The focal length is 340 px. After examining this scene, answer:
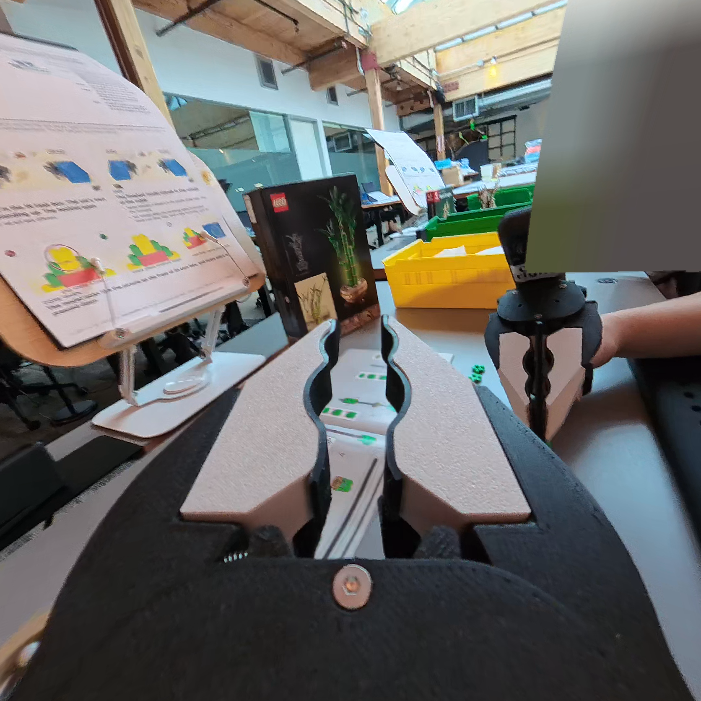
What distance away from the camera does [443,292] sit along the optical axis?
638 mm

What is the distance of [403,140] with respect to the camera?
1.600 meters

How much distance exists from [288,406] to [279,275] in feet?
1.601

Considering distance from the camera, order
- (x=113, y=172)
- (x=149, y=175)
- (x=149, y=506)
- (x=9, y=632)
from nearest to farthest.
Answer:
(x=149, y=506), (x=9, y=632), (x=113, y=172), (x=149, y=175)

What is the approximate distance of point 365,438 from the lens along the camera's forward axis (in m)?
0.335

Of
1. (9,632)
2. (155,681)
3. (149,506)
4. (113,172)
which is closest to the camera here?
(155,681)

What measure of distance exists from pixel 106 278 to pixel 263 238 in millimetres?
219

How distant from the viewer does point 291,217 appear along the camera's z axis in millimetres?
524

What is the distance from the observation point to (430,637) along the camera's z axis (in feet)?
0.146

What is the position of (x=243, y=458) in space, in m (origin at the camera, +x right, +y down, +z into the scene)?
(-0.023, 0.024, 0.075)

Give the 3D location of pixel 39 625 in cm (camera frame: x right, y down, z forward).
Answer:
(-16.7, 14.8, 18.8)

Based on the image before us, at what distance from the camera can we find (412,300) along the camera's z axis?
26.93 inches

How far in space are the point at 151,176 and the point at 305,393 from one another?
0.514 m

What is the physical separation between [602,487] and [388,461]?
0.881ft

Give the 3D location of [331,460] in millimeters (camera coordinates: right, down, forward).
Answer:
(-18, 104, 321)

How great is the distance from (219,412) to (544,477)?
77 millimetres

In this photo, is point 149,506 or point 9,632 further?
point 9,632

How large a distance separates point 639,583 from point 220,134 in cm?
611.7

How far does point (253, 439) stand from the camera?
80mm

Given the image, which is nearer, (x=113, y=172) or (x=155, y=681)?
(x=155, y=681)

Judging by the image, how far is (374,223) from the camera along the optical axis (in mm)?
4641

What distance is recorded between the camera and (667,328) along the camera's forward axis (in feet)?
1.074

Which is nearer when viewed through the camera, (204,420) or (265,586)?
(265,586)
